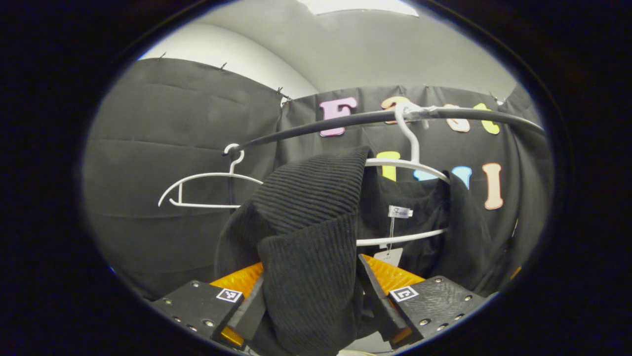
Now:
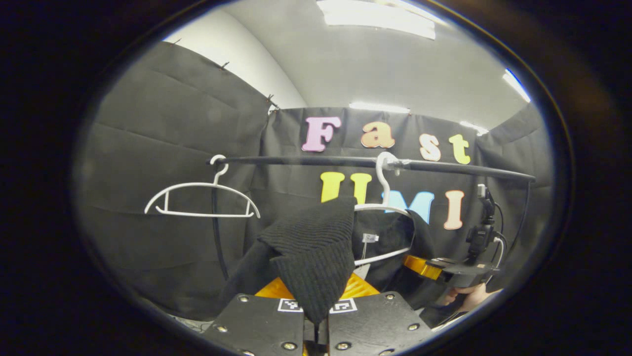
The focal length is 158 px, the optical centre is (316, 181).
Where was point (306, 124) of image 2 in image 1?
[321, 109]
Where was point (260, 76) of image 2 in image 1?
[265, 72]
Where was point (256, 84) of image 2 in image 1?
[261, 80]
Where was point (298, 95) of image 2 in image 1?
[312, 87]
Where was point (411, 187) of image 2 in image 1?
[444, 161]
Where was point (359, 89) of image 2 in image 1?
[368, 71]
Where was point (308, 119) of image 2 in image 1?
[322, 104]
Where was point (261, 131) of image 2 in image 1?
[276, 124]
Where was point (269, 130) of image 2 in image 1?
[284, 121]
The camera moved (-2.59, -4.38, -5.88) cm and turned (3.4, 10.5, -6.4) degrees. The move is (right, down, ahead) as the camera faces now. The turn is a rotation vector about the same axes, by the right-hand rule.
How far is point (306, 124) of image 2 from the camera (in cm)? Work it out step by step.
Same point in image 1: (321, 109)
Lens distortion: too large to triangulate
Estimated depth ≈ 116.7 cm
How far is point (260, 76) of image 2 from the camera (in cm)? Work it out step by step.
Same point in image 1: (265, 72)
Lens distortion: too large to triangulate
Estimated depth ≈ 131.3 cm
